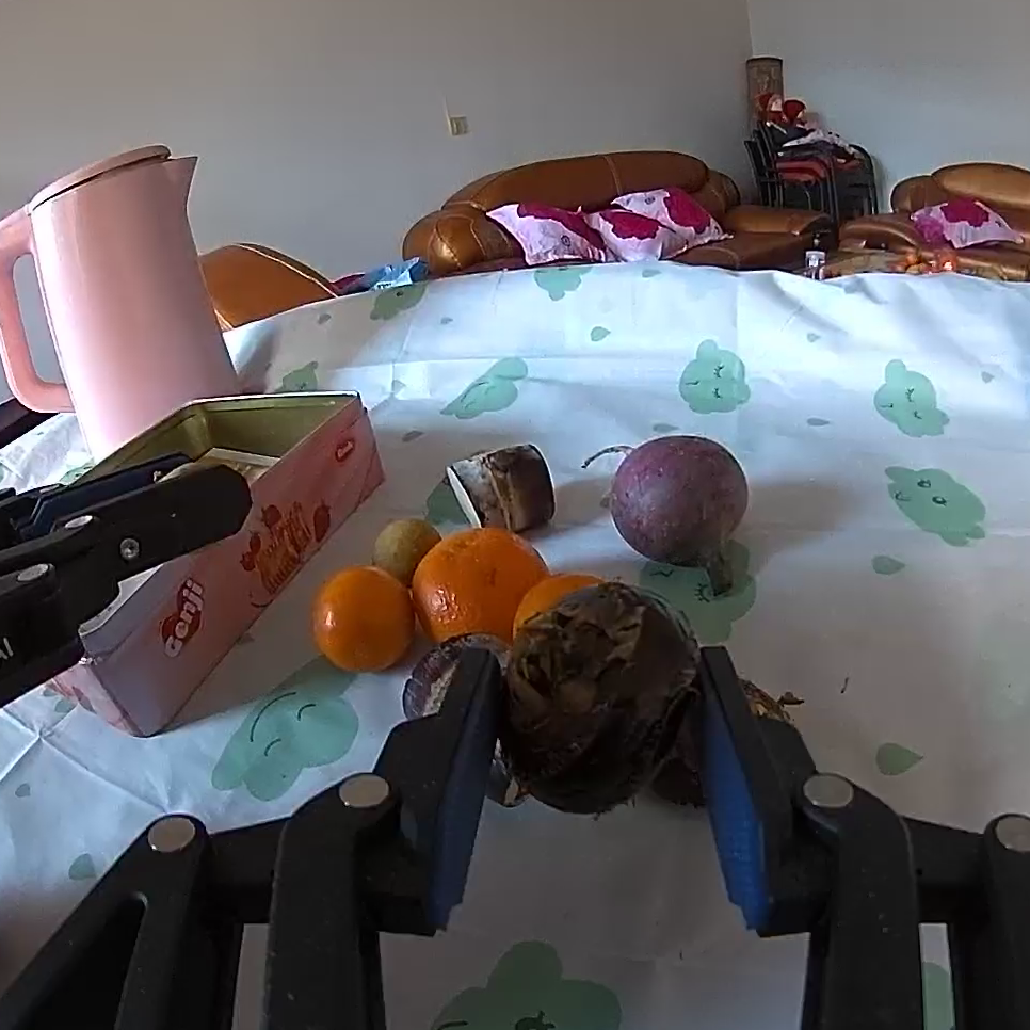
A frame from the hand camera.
Pulling a blind down over this picture from the top, which disappears first: the pink kettle or the dark brown rough taro root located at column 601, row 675?

The pink kettle

Dragging both straight at the camera, does the dark brown rough taro root reach it before the pink kettle?

Yes

Which has fewer pixel columns between it and the image's left edge: the dark brown rough taro root or the pink kettle?

The pink kettle

Scanning the photo from its right edge to its left, does the centre come before or after the pink kettle?

Before

If a fog effect that thickens with distance were added to this image, which of the dark brown rough taro root or the pink kettle would stay more clearly visible?

The dark brown rough taro root

